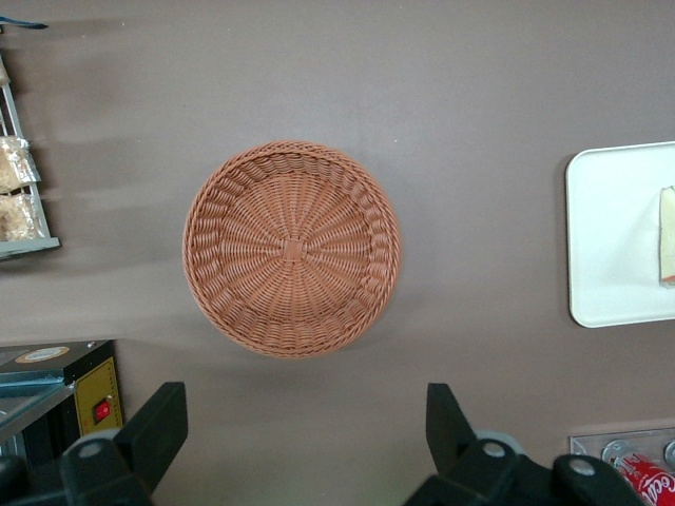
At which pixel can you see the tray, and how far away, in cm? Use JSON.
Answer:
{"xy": [616, 237], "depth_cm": 60.7}

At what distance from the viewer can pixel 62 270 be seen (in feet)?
1.991

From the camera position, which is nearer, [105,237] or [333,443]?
[105,237]

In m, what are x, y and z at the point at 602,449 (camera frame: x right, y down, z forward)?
(0.416, 0.303, 0.645)

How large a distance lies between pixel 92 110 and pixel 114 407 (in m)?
0.435

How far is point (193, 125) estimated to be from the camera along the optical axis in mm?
583

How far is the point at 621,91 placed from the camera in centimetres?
58.3

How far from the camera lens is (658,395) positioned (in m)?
0.641

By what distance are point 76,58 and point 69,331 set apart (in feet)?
1.303

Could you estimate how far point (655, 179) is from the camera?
0.597 meters

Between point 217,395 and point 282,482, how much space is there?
176 millimetres

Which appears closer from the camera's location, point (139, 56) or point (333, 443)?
point (139, 56)

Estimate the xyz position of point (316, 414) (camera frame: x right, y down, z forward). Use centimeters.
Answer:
(-3.7, 24.5, 63.9)

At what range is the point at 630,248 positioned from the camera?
609 millimetres

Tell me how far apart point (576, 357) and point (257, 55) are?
65.6 centimetres

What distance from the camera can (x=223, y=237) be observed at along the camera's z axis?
593mm

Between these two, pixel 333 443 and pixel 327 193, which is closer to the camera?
pixel 327 193

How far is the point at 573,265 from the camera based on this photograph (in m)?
0.609
